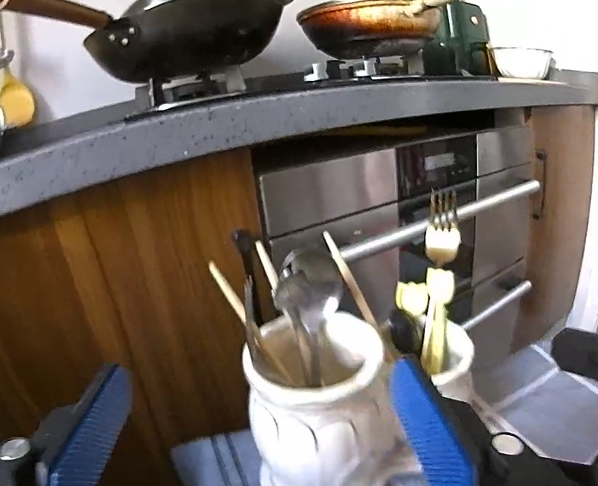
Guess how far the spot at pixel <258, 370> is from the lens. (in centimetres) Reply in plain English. The camera is separated from the spot at pixel <258, 370> by 23.0 cm.
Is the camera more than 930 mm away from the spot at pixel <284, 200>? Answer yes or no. No
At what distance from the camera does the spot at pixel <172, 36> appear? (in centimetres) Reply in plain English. The spot at pixel <172, 36> lies at roughly 49.8 cm from the camera.
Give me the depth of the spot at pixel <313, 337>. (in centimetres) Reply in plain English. Measured from the camera, the spot at pixel <313, 337> is 26.6 cm away.
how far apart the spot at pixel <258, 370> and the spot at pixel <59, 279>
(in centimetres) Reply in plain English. From the spot at pixel <258, 370> to the spot at pixel <59, 279> it is 25.0 cm.
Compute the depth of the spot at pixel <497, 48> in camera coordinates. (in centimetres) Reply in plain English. From the lens, the spot at pixel <497, 48> is about 90.8 cm away.
